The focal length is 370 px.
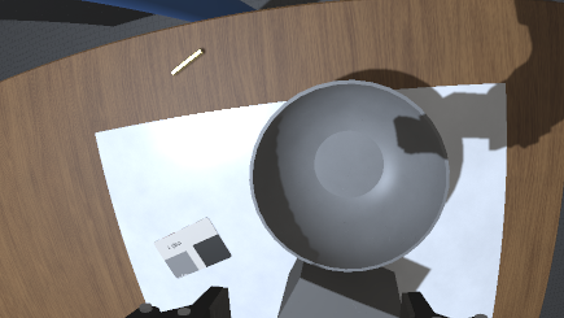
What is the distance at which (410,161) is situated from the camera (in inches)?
13.01

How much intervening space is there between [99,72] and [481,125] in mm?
413

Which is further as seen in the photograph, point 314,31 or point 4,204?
point 4,204

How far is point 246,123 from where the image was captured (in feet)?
1.20

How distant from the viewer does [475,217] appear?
0.35 m

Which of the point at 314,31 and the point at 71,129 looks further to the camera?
the point at 71,129

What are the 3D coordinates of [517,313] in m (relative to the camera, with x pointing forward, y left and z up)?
(0.369, -0.295, -0.194)

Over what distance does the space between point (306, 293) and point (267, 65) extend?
0.702ft

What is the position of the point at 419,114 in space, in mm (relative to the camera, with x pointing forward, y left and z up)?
(280, -109, 36)

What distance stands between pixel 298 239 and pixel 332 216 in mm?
46

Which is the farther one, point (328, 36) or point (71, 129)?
point (71, 129)

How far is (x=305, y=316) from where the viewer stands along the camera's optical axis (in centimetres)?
31.3

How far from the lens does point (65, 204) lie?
0.43 meters

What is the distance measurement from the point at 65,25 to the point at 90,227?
52.18 inches

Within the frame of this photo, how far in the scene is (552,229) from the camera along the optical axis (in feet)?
1.10

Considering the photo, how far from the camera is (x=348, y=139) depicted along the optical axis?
0.35 metres

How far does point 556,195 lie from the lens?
0.33 metres

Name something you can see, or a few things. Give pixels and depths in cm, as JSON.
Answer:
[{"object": "block", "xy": [342, 305], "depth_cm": 30.4}, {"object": "bowl", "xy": [349, 175], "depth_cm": 35.7}, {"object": "card", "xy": [192, 248], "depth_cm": 41.2}]
